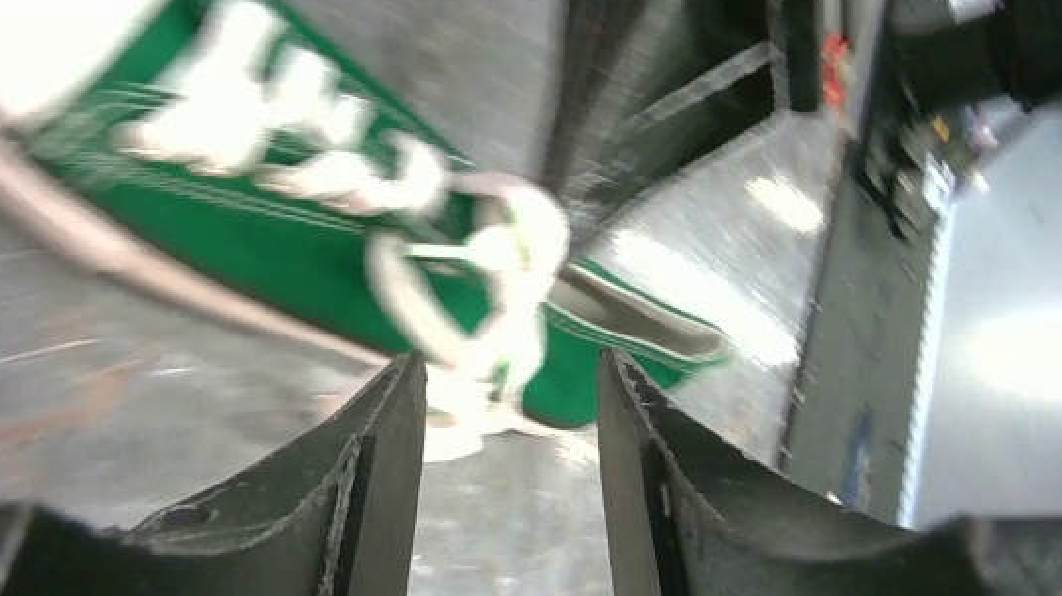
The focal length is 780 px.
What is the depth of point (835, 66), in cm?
20.5
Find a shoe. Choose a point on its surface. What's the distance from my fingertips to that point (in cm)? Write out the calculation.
Where the fingertips would meet: pixel (509, 370), depth: about 14.9 cm
Shoe: pixel (133, 93), depth: about 19.0 cm
Ahead = object depth - fingertip depth = 19.0 - 14.9 = 4.1 cm
Right of the fingertips: about -9.4 cm
Down from the fingertips: about -6.3 cm
Total distance = sqrt(ahead^2 + right^2 + down^2) = sqrt(4.1^2 + (-9.4)^2 + (-6.3)^2) = 12.0 cm
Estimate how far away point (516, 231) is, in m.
0.191
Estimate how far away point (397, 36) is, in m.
0.287
